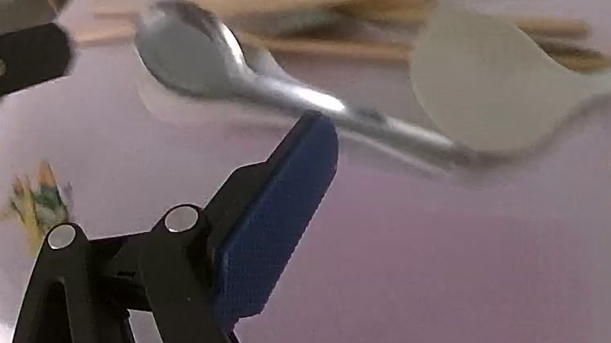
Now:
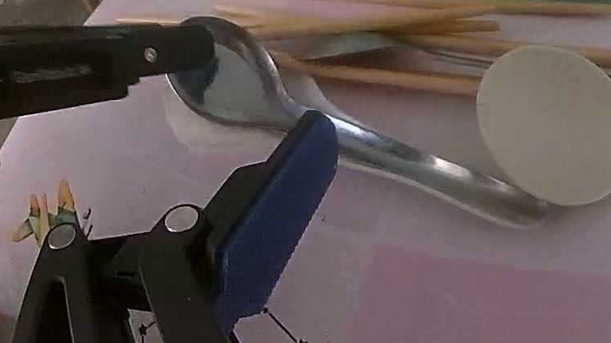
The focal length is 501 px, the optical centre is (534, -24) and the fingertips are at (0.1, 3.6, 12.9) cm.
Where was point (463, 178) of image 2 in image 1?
[401, 132]
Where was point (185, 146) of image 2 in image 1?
[157, 119]
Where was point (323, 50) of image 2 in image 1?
[278, 26]
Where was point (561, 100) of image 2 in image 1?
[487, 60]
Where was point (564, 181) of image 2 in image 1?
[492, 133]
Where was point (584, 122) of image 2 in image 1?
[512, 81]
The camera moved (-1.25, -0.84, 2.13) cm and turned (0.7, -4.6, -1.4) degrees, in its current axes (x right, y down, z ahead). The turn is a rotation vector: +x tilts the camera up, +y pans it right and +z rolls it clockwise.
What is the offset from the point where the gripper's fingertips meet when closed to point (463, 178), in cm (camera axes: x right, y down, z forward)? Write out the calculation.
Same point in image 1: (401, 132)
Lens distortion: too large to triangulate
Depth by eye ≈ 15.4 cm
Right of the camera ≈ -2.3 cm
Down from the camera ≈ 6.6 cm
From the fingertips = (right, down, depth) - fingertips = (-2.3, 6.6, 15.4) - (0.1, 3.6, 12.9) = (-2.4, 3.0, 2.5) cm
Would closing now pinch that exact spot? no
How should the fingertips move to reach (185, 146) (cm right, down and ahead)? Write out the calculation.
Same point in image 1: (157, 119)
Lens distortion: too large to triangulate
Depth by eye ≈ 16.7 cm
Right of the camera ≈ -15.0 cm
Down from the camera ≈ 7.3 cm
From the fingertips = (right, down, depth) - fingertips = (-15.0, 7.3, 16.7) - (0.1, 3.6, 12.9) = (-15.1, 3.7, 3.8) cm
Would closing now pinch that exact spot? no
